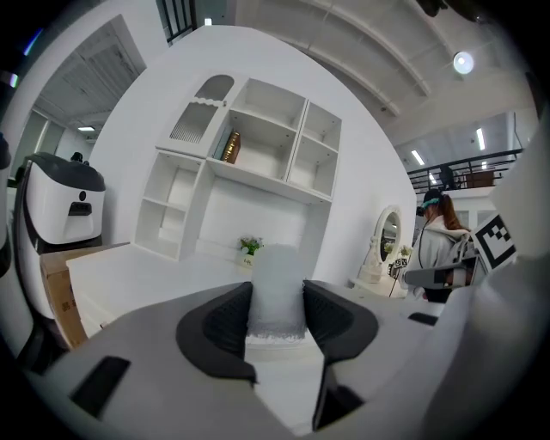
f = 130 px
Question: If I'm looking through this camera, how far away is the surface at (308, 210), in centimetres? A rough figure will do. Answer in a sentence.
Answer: The distance between the lens and the surface at (308, 210) is 93 centimetres.

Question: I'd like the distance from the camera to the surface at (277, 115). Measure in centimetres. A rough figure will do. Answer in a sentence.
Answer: The surface at (277, 115) sits 84 centimetres from the camera.

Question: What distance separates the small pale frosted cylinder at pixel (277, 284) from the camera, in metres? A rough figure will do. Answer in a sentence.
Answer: Measured from the camera, the small pale frosted cylinder at pixel (277, 284) is 0.09 metres away.

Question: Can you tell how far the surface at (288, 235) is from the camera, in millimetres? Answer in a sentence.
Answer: Seen from the camera, the surface at (288, 235) lies at a depth of 899 millimetres.

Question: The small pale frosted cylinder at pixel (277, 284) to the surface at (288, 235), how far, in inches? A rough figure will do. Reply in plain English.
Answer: Straight-line distance, the small pale frosted cylinder at pixel (277, 284) to the surface at (288, 235): 32 inches.

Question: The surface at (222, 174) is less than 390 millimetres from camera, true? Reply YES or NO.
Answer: NO

